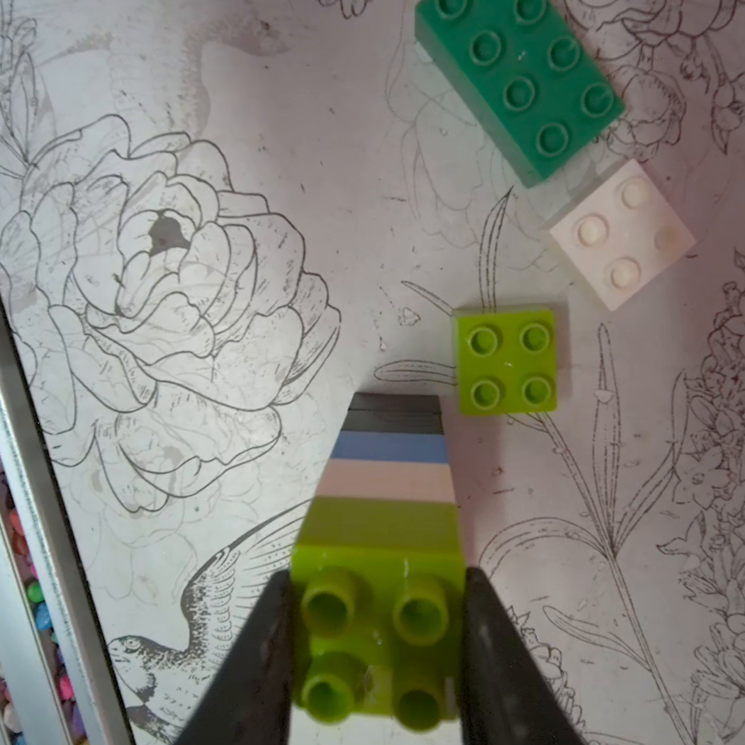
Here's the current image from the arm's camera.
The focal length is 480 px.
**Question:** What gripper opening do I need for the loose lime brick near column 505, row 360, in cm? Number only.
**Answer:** 3.2

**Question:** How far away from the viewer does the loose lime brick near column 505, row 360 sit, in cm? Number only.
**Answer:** 15.6

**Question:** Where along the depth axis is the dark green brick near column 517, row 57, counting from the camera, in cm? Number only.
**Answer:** 14.4

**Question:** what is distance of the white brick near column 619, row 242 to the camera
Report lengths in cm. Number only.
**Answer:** 14.9

